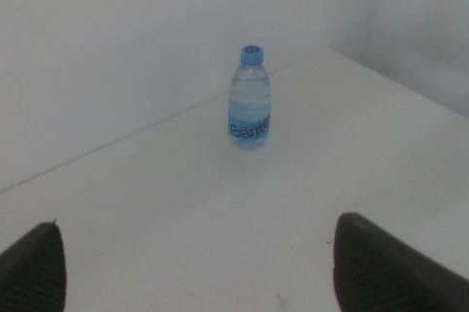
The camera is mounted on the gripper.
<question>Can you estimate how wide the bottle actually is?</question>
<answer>2.4 inches</answer>
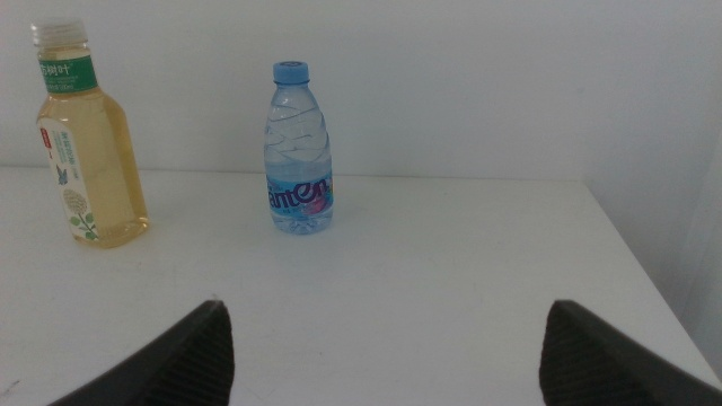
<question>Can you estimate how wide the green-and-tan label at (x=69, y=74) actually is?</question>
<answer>1.0 inches</answer>
